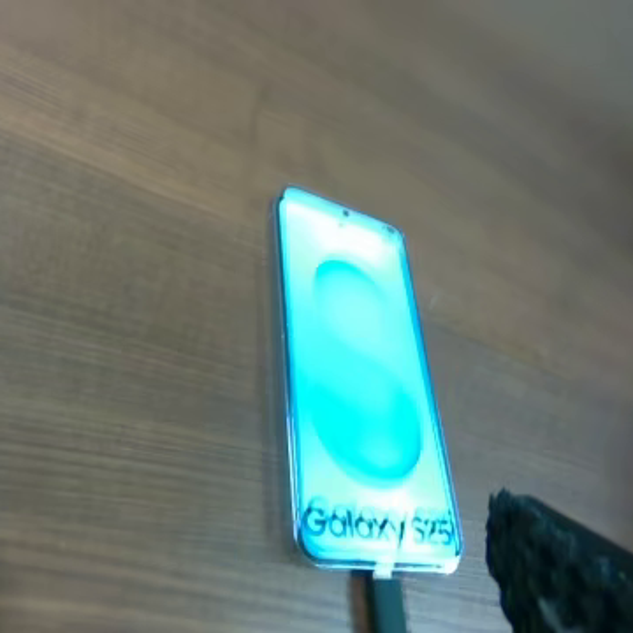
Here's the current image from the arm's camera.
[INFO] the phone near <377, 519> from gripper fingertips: 0.114 m.
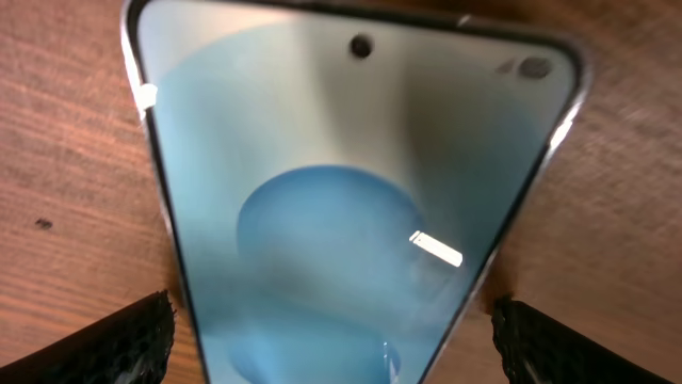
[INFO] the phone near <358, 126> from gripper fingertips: 0.055 m.
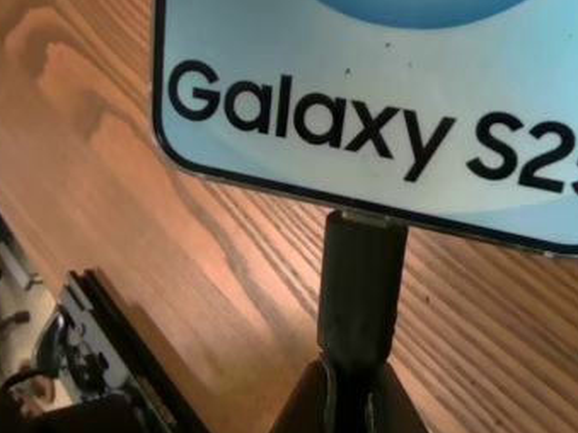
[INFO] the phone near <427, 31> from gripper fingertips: 0.061 m.
